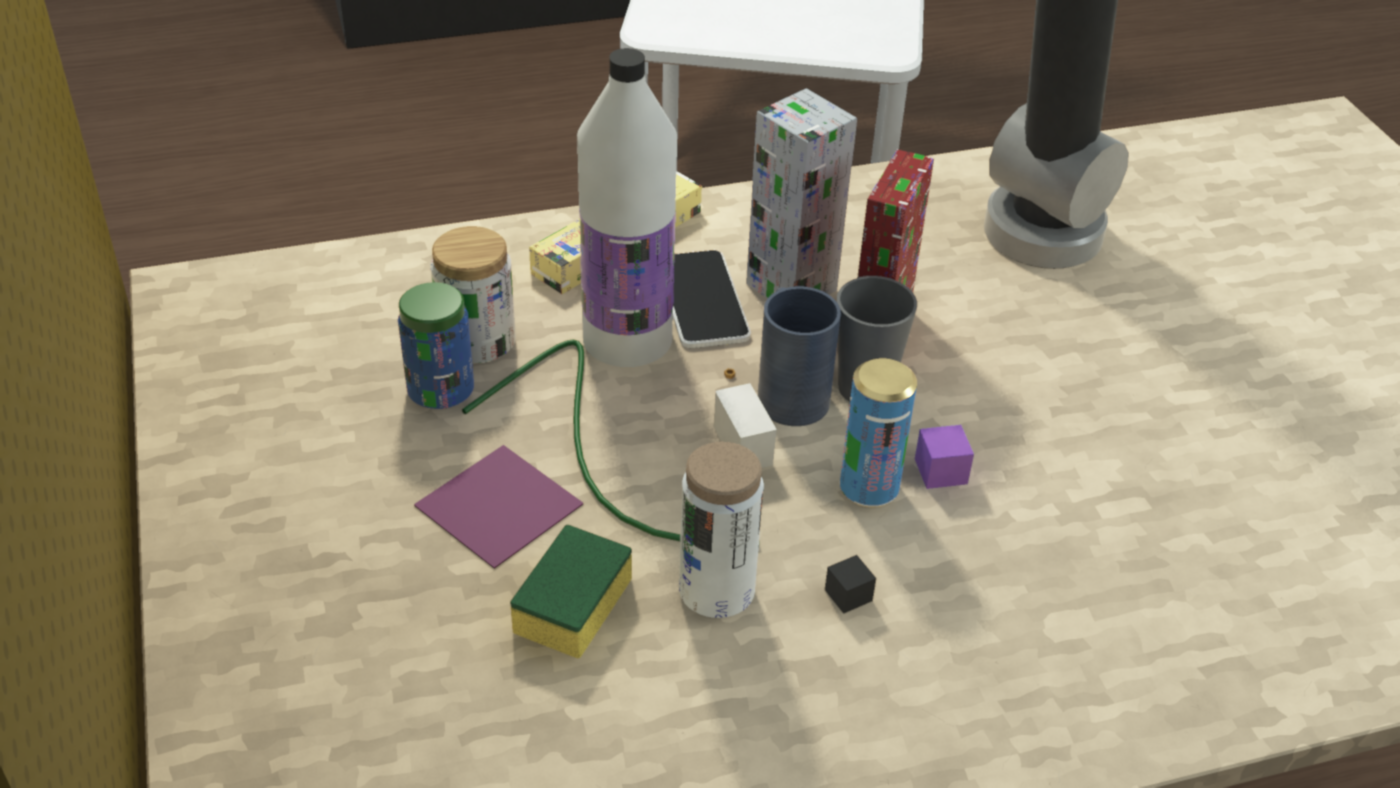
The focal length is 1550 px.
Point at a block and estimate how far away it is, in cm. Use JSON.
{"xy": [745, 422], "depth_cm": 136.9}
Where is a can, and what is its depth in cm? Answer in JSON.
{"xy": [877, 432], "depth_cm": 129.2}
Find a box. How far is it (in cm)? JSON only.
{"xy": [799, 194], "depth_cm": 145.5}
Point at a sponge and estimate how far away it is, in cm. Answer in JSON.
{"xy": [571, 591], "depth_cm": 122.6}
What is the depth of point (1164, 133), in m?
1.82
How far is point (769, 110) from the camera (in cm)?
144.9
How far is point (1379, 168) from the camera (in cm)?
178.2
